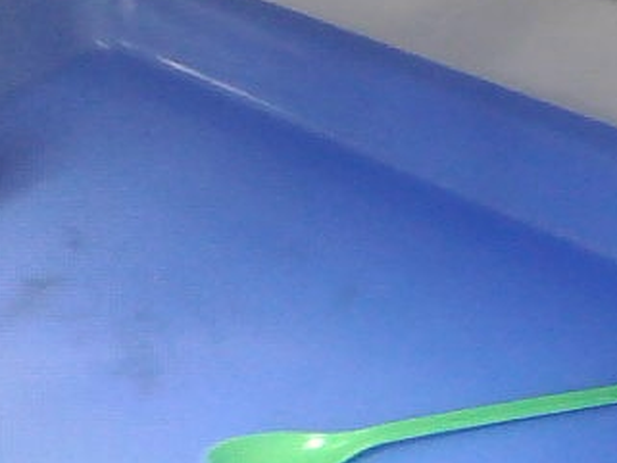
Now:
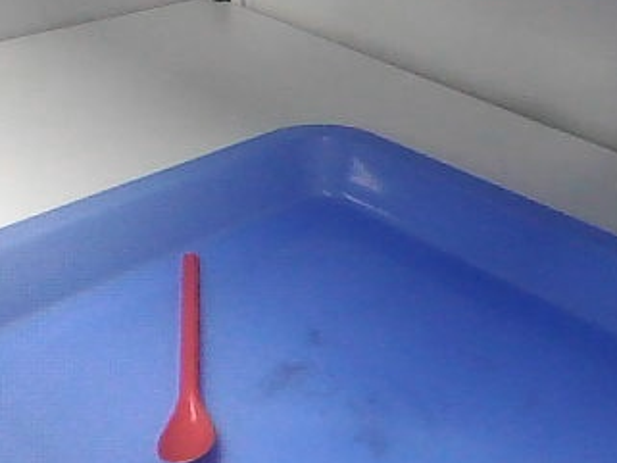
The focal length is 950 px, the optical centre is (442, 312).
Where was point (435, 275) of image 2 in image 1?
[236, 140]
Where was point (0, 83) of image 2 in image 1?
out of view
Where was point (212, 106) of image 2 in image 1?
out of view
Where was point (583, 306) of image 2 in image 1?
[417, 164]
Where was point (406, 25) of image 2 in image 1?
out of view
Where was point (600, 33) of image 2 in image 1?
out of view
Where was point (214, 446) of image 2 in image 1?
out of view
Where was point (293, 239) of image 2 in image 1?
[55, 109]
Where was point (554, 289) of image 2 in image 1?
[382, 145]
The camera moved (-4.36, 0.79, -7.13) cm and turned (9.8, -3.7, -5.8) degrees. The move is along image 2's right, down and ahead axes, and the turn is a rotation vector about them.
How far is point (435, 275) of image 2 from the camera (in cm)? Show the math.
Same point in image 1: (236, 140)
Lens distortion: small
Without the rotation = (236, 140) rotated by (-9.8, 3.7, 5.8) degrees = (312, 289)
Parallax in x = 312 - 435 = -123 px
Pixels from centre = 312 - 442 = -130 px
Depth = (focal length * move right - pixels from centre * move ahead) / parallax = (950 * (-4.36) - (-130) * (-7.13)) / (-123) = (-4142 - 926.9) / (-123) = -5068.9 / (-123) = 41.2 cm
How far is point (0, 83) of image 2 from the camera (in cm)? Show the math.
Same point in image 1: out of view, so can't triangulate
Estimated depth ≈ 57.9 cm
